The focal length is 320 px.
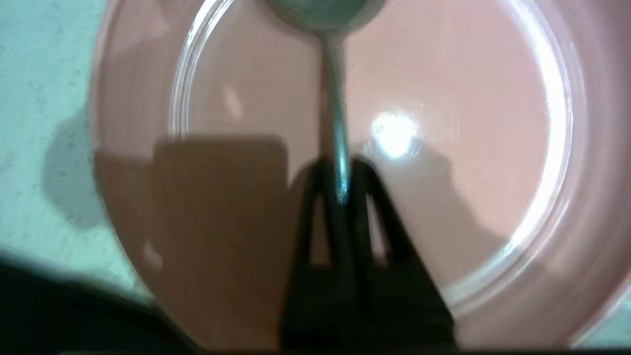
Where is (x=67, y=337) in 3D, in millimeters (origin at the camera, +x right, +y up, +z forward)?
(-94, -60, 121)

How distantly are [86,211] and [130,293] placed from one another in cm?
3.8

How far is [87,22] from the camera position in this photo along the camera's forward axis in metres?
0.12

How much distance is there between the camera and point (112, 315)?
0.12m

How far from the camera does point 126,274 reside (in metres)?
0.13

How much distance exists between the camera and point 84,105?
12.4cm

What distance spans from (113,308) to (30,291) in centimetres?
3.1

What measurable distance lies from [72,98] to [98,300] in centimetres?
7.9

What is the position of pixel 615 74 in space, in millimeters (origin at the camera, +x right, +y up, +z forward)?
(109, 38, 116)

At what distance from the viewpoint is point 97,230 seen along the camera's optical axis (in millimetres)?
129

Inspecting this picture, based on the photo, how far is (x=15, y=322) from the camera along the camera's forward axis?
0.12 metres

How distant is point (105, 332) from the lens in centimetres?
12.2

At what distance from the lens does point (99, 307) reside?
0.405 ft

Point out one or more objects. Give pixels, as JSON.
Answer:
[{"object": "spoon", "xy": [335, 133]}, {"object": "pink plate", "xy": [468, 147]}]
